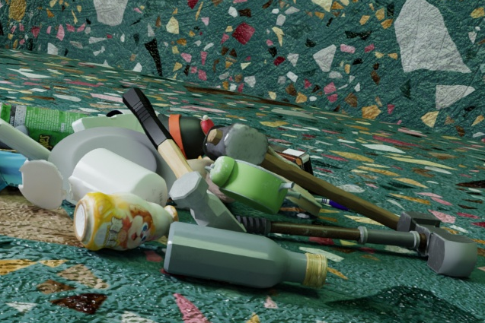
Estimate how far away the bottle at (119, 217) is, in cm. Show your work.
Edge pixels: (73, 219), (177, 219)
Actual size parallel to the image plane: about 11.1 cm
Size in the image = 177 - 73 = 104 px
Focal length: about 700 px
Distance from the camera = focal length * actual size / size in the image = 700 * 11.1 / 104 = 74.7 cm
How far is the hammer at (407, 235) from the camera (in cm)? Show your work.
Edge pixels: (238, 216), (475, 267)
Actual size parallel to the image plane: about 31.0 cm
Size in the image = sqrt((475 - 238)^2 + (267 - 216)^2) = 242 px
Distance from the camera = focal length * actual size / size in the image = 700 * 31.0 / 242 = 89.7 cm
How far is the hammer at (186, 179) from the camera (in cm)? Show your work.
Edge pixels: (126, 91), (231, 231)
Actual size parallel to the image plane: about 22.3 cm
Size in the image = sqrt((231 - 126)^2 + (231 - 91)^2) = 175 px
Distance from the camera = focal length * actual size / size in the image = 700 * 22.3 / 175 = 89.2 cm
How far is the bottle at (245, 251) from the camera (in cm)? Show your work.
Edge pixels: (166, 246), (327, 272)
Actual size parallel to the image plane: about 16.6 cm
Size in the image = sqrt((327 - 166)^2 + (272 - 246)^2) = 163 px
Distance from the camera = focal length * actual size / size in the image = 700 * 16.6 / 163 = 71.3 cm
